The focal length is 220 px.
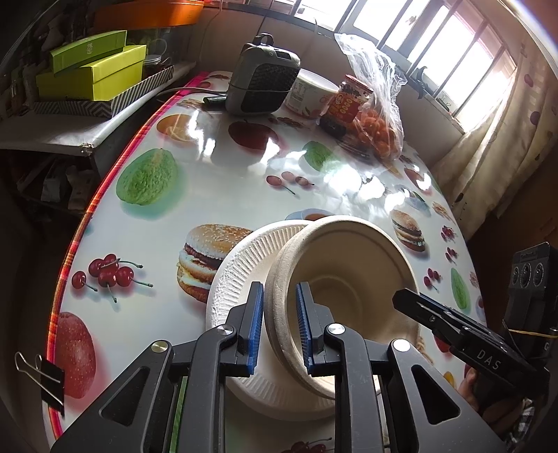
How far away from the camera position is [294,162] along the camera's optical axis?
303mm

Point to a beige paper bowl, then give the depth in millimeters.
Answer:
(349, 271), 175 millimeters

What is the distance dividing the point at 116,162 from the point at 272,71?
25.7cm

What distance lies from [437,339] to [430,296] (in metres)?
0.07

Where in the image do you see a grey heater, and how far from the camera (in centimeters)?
[261,80], 26.5 centimeters

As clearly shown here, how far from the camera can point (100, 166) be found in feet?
0.89

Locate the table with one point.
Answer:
(209, 195)

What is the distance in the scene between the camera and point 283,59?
24.7 centimetres

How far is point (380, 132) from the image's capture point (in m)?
0.41

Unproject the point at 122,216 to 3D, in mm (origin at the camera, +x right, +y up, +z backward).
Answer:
(-155, 18, -173)

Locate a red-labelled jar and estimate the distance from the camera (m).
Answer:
(349, 100), 0.339 m

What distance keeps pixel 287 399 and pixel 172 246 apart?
160 mm

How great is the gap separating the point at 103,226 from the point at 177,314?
11.6cm

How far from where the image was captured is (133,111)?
28.6 centimetres

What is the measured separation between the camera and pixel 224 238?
20.3 centimetres

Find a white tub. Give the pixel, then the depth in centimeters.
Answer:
(310, 91), 35.8 centimeters

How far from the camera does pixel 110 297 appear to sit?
13.5cm

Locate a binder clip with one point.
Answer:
[49,376]

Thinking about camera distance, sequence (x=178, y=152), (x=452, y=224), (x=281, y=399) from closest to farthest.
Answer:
(x=281, y=399) → (x=178, y=152) → (x=452, y=224)

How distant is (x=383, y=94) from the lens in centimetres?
38.8

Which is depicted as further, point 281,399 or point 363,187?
point 363,187

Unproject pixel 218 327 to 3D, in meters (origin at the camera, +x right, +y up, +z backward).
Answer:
(-0.024, -0.038, -0.080)

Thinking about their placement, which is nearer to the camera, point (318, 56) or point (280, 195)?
point (280, 195)
